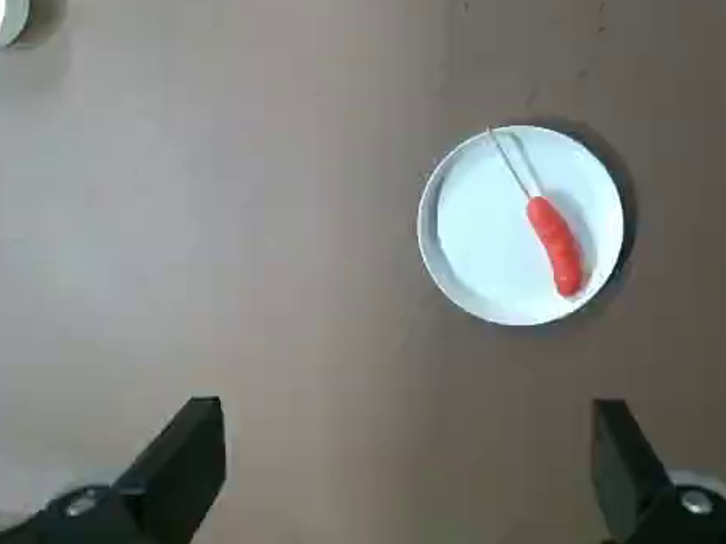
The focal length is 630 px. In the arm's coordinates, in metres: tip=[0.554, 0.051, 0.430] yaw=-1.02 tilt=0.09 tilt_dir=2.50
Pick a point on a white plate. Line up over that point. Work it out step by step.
White plate: at (477, 256)
Where the gripper would land: (476, 178)
Error right in the picture ≈ 0.000 m
Error up in the picture ≈ -0.074 m
Picture right, in the arm's axes = (cos(yaw), sin(yaw)) = (cos(-1.02), sin(-1.02)) = (0.523, -0.852)
Picture up, in the arm's axes = (-sin(yaw), cos(yaw)) = (0.852, 0.523)
Move = error right × picture right + error up × picture up = 0.000 × (0.523, -0.852) + (-0.074) × (0.852, 0.523) = (-0.063, -0.039) m
New position = tip + move = (0.554, 0.051) + (-0.063, -0.039) = (0.491, 0.012) m
Distance to move = √((-0.063)² + (-0.039)²) = 0.074 m
Already lined up (within 0.02 m)? 0.074 ≥ 0.02, so no
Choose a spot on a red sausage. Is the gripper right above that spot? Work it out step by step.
Red sausage: at (556, 247)
Where the gripper would land: (476, 178)
Error right in the picture ≈ 0.071 m
Error up in the picture ≈ -0.059 m
Picture right, in the arm's axes = (cos(yaw), sin(yaw)) = (cos(-1.02), sin(-1.02)) = (0.523, -0.852)
Picture up, in the arm's axes = (-sin(yaw), cos(yaw)) = (0.852, 0.523)
Move = error right × picture right + error up × picture up = 0.071 × (0.523, -0.852) + (-0.059) × (0.852, 0.523) = (-0.013, -0.091) m
New position = tip + move = (0.554, 0.051) + (-0.013, -0.091) = (0.541, -0.040) m
Distance to move = √((-0.013)² + (-0.091)²) = 0.092 m
Lined up (within 0.02 m)? 0.092 ≥ 0.02, so no
